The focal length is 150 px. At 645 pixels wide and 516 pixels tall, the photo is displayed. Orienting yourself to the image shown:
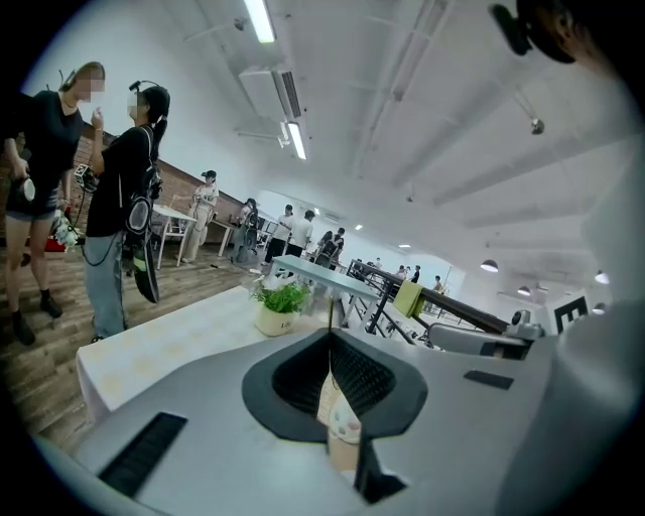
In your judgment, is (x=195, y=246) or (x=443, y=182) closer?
(x=195, y=246)

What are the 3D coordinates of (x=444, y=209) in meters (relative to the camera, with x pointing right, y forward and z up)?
(3.696, 3.872, 1.451)

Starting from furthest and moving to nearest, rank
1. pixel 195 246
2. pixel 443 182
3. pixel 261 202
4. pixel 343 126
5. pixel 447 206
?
pixel 261 202, pixel 447 206, pixel 443 182, pixel 343 126, pixel 195 246

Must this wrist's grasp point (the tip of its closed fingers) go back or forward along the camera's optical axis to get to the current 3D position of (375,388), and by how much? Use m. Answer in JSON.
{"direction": "back", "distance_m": 0.050}

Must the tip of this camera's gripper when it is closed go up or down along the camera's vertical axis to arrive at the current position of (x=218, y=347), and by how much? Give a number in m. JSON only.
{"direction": "down", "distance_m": 0.151}

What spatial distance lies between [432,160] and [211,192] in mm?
4122

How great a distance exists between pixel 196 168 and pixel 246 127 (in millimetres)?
1513

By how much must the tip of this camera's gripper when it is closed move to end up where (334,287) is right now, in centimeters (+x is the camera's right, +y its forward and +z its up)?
(8.8, 143.7, -27.3)

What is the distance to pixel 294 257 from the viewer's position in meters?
2.037

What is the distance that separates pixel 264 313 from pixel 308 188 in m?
4.323

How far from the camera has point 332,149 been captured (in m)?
3.224

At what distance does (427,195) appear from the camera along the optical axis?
3.673m

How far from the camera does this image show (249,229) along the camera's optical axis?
10.509 ft

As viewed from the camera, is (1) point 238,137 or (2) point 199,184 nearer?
(2) point 199,184

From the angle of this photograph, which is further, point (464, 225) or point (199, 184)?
point (464, 225)

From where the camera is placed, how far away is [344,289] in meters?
1.545

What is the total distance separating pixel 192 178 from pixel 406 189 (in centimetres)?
506.6

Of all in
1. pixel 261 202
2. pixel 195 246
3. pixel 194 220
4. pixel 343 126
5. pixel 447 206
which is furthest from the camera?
pixel 261 202

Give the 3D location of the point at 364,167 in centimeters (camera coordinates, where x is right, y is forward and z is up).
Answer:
(103.8, 361.4, 232.8)

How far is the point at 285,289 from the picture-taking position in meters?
0.399

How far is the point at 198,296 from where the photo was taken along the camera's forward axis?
4.650 feet

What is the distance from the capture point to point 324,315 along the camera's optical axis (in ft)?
7.415

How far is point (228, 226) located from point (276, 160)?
2.580m

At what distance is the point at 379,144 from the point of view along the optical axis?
263.2 centimetres

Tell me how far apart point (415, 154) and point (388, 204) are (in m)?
1.642

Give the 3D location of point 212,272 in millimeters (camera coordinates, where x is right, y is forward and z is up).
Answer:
(-1822, 2132, -267)

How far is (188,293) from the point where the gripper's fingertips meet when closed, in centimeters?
204.5
